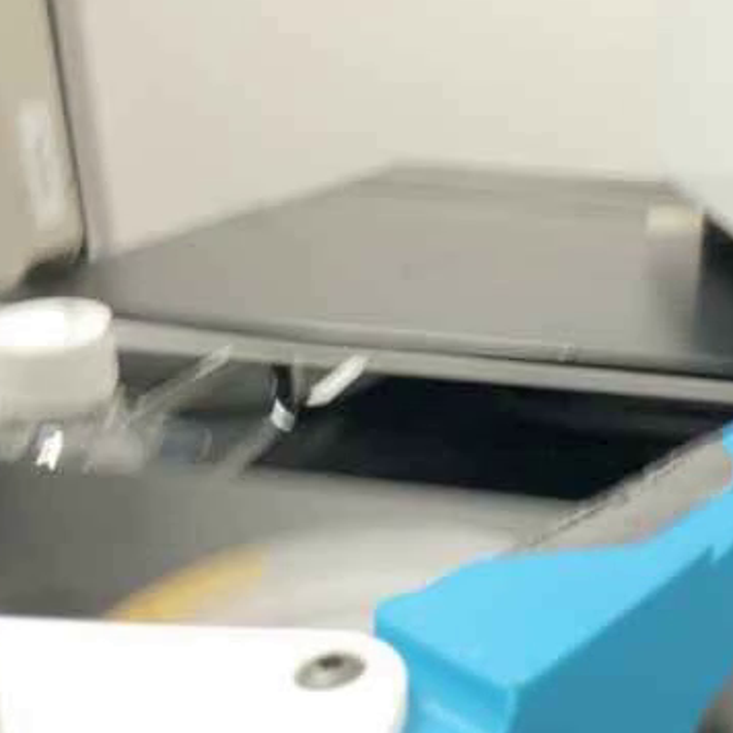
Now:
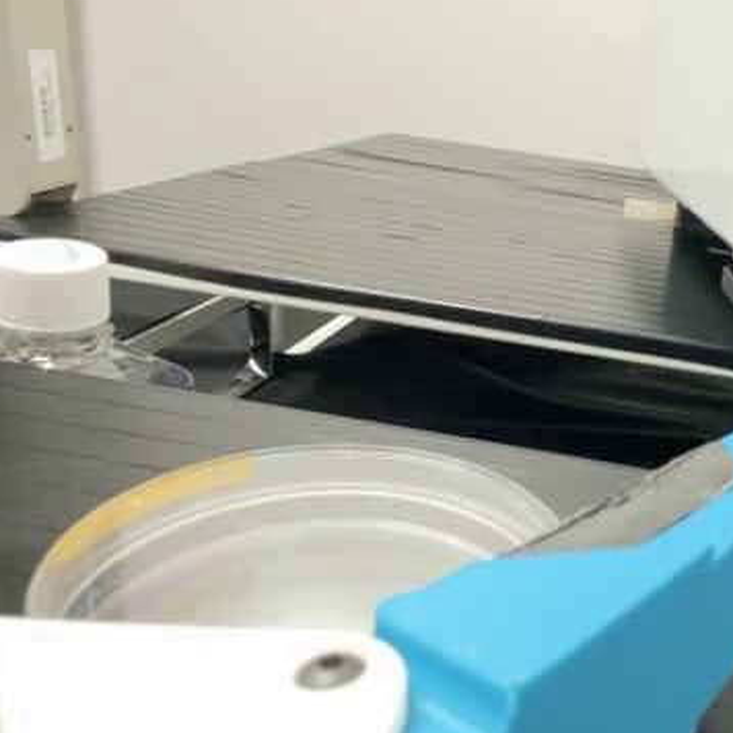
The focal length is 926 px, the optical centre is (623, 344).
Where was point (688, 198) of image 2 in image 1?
[716, 204]
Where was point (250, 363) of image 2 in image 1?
[273, 414]
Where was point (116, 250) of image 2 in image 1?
[124, 306]
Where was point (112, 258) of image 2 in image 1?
[119, 316]
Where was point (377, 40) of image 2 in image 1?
[385, 66]
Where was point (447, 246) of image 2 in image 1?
[467, 276]
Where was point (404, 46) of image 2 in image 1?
[412, 70]
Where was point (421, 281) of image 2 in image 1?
[441, 317]
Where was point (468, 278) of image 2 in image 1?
[491, 311]
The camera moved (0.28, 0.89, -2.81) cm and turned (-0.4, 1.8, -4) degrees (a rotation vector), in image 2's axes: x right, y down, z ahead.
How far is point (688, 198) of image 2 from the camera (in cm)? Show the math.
Match in image 1: (716, 204)
Lens distortion: small
Without the rotation = (716, 204) rotated by (0.4, -1.8, 4) degrees = (697, 204)
Shift in x = 697 - 688 = 9 px, too small to triangulate
Estimated depth ≈ 46.6 cm
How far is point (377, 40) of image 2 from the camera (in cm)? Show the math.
Match in image 1: (385, 66)
Lens distortion: small
Without the rotation = (385, 66) rotated by (0.4, -1.8, 4) degrees = (374, 39)
Shift in x = 374 - 377 = -3 px, too small to triangulate
Estimated depth ≈ 112.5 cm
